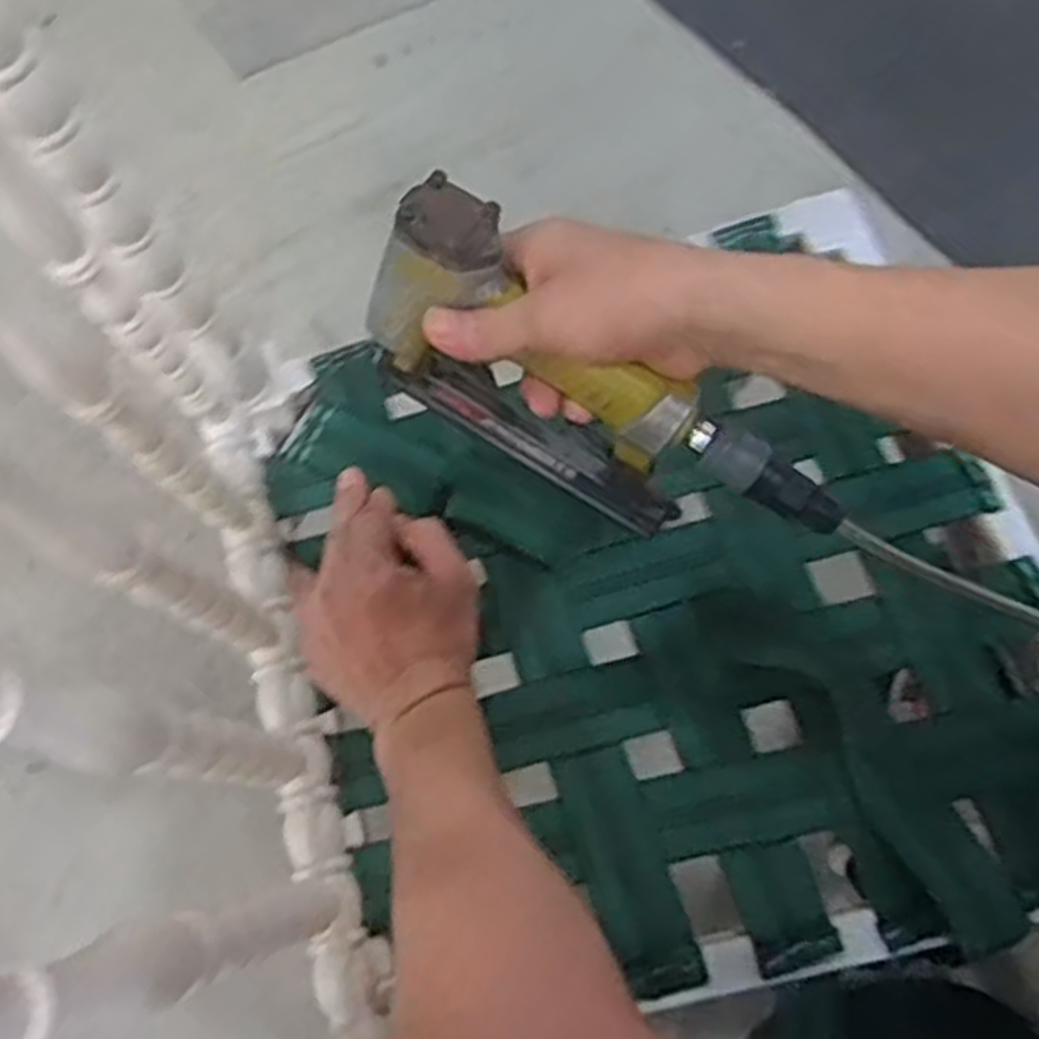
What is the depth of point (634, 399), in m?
0.479
